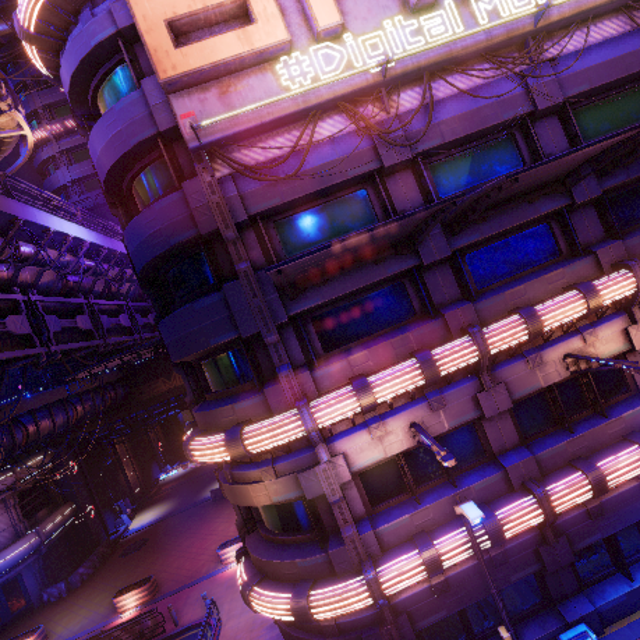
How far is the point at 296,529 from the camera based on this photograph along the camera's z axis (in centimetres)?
1366

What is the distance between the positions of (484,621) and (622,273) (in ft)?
35.9

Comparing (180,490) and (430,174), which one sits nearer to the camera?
(430,174)

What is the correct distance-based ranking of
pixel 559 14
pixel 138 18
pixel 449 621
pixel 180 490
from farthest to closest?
pixel 180 490 > pixel 449 621 > pixel 559 14 > pixel 138 18

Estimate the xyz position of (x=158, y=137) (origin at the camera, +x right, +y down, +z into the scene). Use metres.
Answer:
(-4.45, -5.12, 12.40)

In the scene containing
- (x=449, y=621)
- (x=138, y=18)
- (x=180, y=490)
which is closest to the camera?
(x=138, y=18)

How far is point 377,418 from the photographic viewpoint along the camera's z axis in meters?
12.6

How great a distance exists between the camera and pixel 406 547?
1246 centimetres

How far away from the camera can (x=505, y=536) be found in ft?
38.9

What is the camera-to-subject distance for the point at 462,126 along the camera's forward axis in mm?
12557

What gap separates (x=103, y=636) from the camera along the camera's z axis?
22.6m

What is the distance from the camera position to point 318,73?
11.3m

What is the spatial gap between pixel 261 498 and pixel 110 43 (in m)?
13.5

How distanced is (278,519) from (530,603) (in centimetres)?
798

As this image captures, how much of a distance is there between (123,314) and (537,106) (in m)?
24.0

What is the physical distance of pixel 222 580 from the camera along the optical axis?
25.2 m

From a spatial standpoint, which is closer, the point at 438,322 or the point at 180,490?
the point at 438,322

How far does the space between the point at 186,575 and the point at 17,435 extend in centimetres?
1237

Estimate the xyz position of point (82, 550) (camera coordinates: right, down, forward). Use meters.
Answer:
(-18.69, 18.14, 38.02)

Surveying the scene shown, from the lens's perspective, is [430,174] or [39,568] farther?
[39,568]

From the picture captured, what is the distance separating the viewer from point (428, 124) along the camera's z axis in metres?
11.9

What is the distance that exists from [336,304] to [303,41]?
23.4 feet

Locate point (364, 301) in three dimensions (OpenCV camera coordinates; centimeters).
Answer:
(138, -58, 1326)
